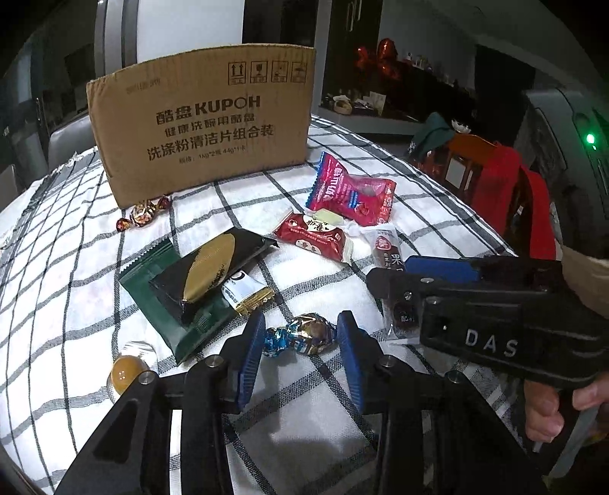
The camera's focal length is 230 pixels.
(1) To set a block down between the small white-and-gold sachet at <247, 291> and the brown twisted candy at <145, 215> in the image, which side of the brown twisted candy at <145, 215> should it go on, left or right?
Solution: right
(2) If the round amber candy at <128, 373> and the foil-wrapped candy at <305, 337> are sorted by x with reverse=False, which ends up last, the round amber candy at <128, 373> or the foil-wrapped candy at <305, 337>?
Solution: the foil-wrapped candy
(3) An instruction says 'move ___ from the foil-wrapped candy at <305, 337> to reach the brown twisted candy at <145, 215>' in the camera's view. Which word would make it wrong, left or right?
Solution: right
(4) If the brown twisted candy at <145, 215> and the round amber candy at <128, 373> swapped places, would the brown twisted candy at <145, 215> end up farther from the camera than it is now?
Solution: no
(5) Where should a highlight box go to cover the round amber candy at <128, 373>, left or right?
Solution: left
